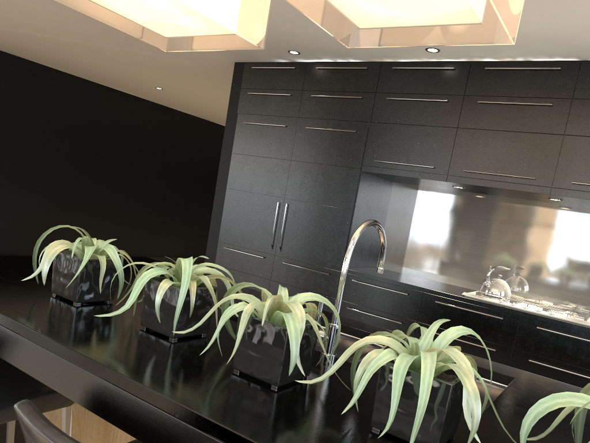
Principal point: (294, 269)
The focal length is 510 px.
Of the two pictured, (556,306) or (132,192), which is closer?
(556,306)

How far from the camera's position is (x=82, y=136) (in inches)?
296

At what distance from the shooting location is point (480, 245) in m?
4.35

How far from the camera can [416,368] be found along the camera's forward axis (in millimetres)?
1043

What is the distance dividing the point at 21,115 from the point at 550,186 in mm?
6454

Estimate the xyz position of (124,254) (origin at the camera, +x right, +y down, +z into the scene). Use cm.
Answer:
(-55, -5, 165)

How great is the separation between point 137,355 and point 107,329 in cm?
21

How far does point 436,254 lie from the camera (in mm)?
4555

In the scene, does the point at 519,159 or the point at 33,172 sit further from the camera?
the point at 33,172

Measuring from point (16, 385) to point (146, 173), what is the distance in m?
7.36

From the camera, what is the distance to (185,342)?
1.40 metres

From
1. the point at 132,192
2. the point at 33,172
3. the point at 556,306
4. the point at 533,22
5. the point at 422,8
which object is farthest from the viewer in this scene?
the point at 132,192

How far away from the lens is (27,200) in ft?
23.1

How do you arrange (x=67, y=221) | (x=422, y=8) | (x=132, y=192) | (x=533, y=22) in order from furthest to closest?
(x=132, y=192) > (x=67, y=221) > (x=533, y=22) > (x=422, y=8)

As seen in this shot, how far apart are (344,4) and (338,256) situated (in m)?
2.95

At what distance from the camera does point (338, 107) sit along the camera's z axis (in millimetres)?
4298

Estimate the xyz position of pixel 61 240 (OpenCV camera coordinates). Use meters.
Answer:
(-0.74, -0.09, 1.61)

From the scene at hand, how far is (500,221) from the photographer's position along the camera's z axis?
14.0 ft

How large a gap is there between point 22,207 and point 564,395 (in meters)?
7.52

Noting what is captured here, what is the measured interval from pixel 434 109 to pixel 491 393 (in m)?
2.74

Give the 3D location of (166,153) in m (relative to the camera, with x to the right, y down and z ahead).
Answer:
(-2.24, -2.03, 8.86)

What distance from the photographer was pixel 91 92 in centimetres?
748

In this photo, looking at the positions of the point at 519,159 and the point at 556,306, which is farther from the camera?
the point at 556,306
